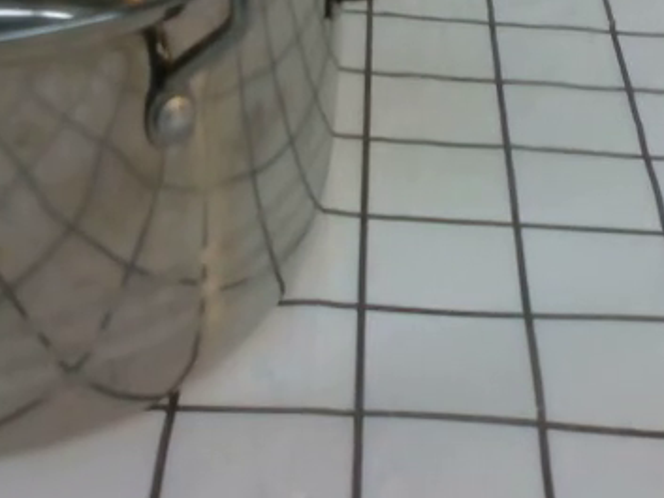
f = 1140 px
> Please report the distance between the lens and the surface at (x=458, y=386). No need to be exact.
About 0.31 meters from the camera.
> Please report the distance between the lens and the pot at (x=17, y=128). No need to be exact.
About 0.20 meters from the camera.
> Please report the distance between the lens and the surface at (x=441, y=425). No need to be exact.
About 0.30 meters from the camera.
